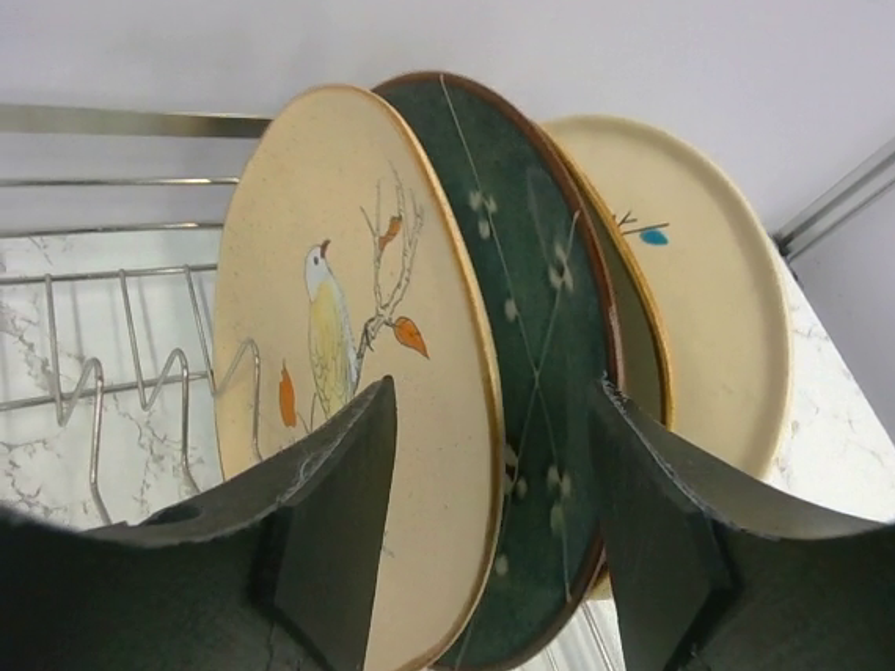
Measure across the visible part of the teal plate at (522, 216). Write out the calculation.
Physical span ≈ 16.1 cm
Opposite edges: (482, 87), (542, 646)
Span in pixels = √((542 − 482)² + (646 − 87)²) = 562 px
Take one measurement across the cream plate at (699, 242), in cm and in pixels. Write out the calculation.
Physical span ≈ 13.9 cm
Opposite edges: (630, 121), (772, 452)
Span in pixels = √((772 − 630)² + (452 − 121)²) = 360 px
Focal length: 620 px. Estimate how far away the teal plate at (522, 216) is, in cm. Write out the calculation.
Depth = focal length × physical span / span in pixels = 620 × 16.1 / 562 = 17.8 cm
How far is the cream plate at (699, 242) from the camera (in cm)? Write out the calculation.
Depth = focal length × physical span / span in pixels = 620 × 13.9 / 360 = 23.9 cm
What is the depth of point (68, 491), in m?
0.266
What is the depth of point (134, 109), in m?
0.274
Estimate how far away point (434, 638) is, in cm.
16.2
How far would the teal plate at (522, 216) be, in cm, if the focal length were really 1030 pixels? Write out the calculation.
Depth = focal length × physical span / span in pixels = 1030 × 16.1 / 562 = 29.5 cm
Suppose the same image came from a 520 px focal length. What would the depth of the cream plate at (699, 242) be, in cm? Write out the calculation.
Depth = focal length × physical span / span in pixels = 520 × 13.9 / 360 = 20.1 cm
